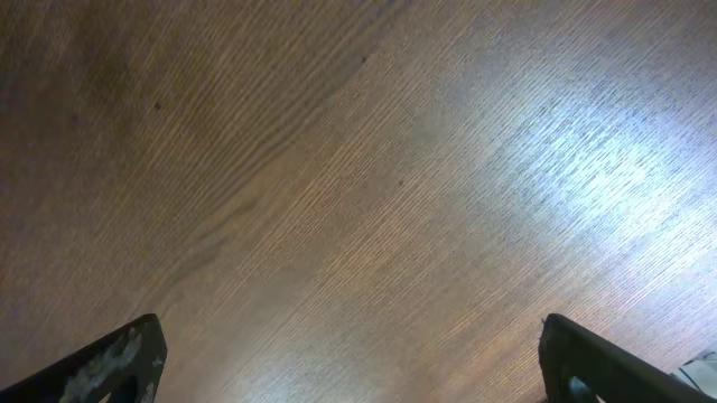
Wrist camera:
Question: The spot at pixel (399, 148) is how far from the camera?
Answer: Roughly 231 mm from the viewpoint.

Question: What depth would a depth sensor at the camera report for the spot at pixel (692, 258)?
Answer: Estimated at 273 mm.

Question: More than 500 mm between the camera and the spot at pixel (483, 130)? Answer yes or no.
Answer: No

